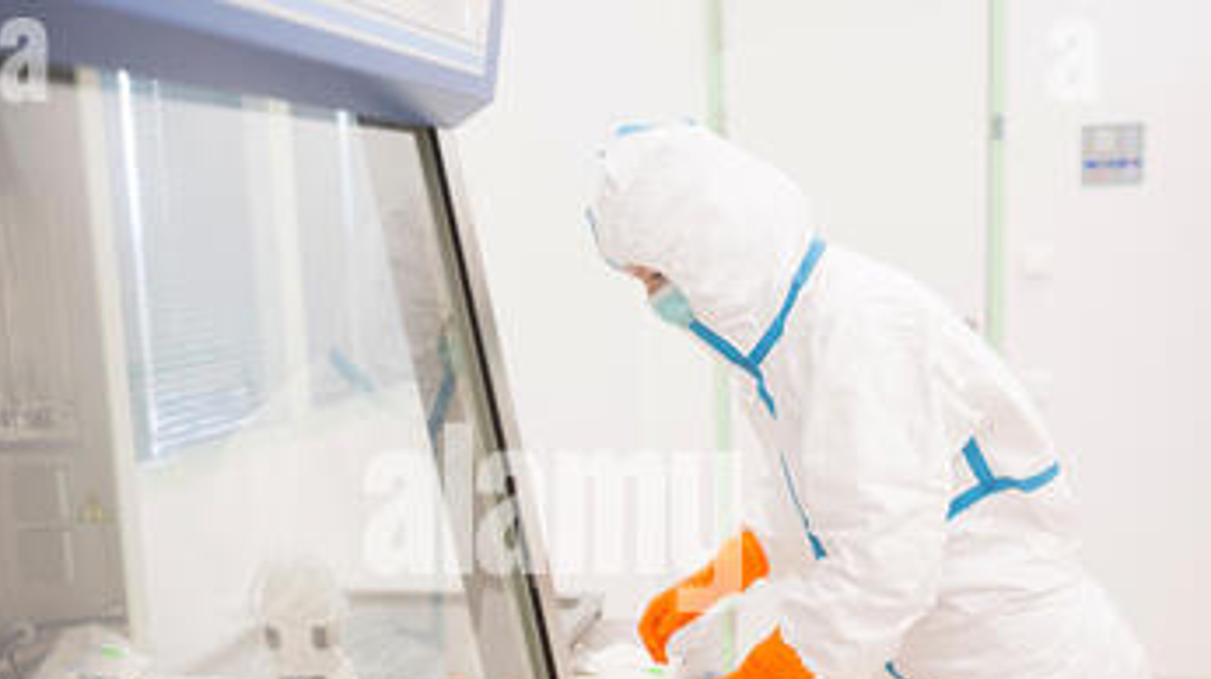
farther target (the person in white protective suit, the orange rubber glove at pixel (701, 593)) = orange rubber glove
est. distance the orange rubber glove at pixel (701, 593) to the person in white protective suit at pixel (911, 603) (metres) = 0.48
